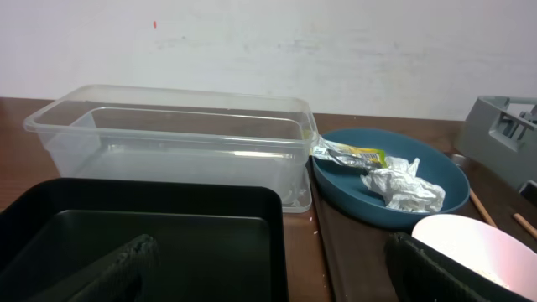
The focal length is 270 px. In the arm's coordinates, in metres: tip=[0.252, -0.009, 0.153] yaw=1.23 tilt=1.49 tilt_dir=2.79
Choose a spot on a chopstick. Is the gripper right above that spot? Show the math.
Chopstick: at (517, 216)
Where the gripper would land: below the picture
Error right in the picture ≈ 0.339 m
Error up in the picture ≈ 0.194 m
Picture right, in the arm's axes = (cos(yaw), sin(yaw)) = (cos(1.23), sin(1.23)) = (0.334, 0.942)
Picture up, in the arm's axes = (-sin(yaw), cos(yaw)) = (-0.942, 0.334)
Move = error right · picture right + error up · picture up = 0.339 · (0.334, 0.942) + 0.194 · (-0.942, 0.334) = (-0.070, 0.384) m
New position = tip + move = (0.252, -0.009) + (-0.070, 0.384) = (0.182, 0.375) m
Distance to move = √((-0.070)² + 0.384²) = 0.390 m
Lined up (within 0.02 m)? 0.390 ≥ 0.02, so no
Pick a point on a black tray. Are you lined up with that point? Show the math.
Black tray: at (213, 225)
Where the gripper would land: below the picture
Error right in the picture ≈ -0.050 m
Error up in the picture ≈ 0.161 m
Picture right, in the arm's axes = (cos(yaw), sin(yaw)) = (cos(1.23), sin(1.23)) = (0.334, 0.942)
Picture up, in the arm's axes = (-sin(yaw), cos(yaw)) = (-0.942, 0.334)
Move = error right · picture right + error up · picture up = -0.050 · (0.334, 0.942) + 0.161 · (-0.942, 0.334) = (-0.168, 0.007) m
New position = tip + move = (0.252, -0.009) + (-0.168, 0.007) = (0.084, -0.002) m
Distance to move = √((-0.168)² + 0.007²) = 0.168 m
Lined up (within 0.02 m)? 0.168 ≥ 0.02, so no
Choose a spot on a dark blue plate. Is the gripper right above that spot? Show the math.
Dark blue plate: at (361, 202)
Where the gripper would land: below the picture
Error right in the picture ≈ 0.113 m
Error up in the picture ≈ 0.165 m
Picture right, in the arm's axes = (cos(yaw), sin(yaw)) = (cos(1.23), sin(1.23)) = (0.334, 0.942)
Picture up, in the arm's axes = (-sin(yaw), cos(yaw)) = (-0.942, 0.334)
Move = error right · picture right + error up · picture up = 0.113 · (0.334, 0.942) + 0.165 · (-0.942, 0.334) = (-0.118, 0.162) m
New position = tip + move = (0.252, -0.009) + (-0.118, 0.162) = (0.134, 0.153) m
Distance to move = √((-0.118)² + 0.162²) = 0.200 m
Lined up (within 0.02 m)? 0.200 ≥ 0.02, so no
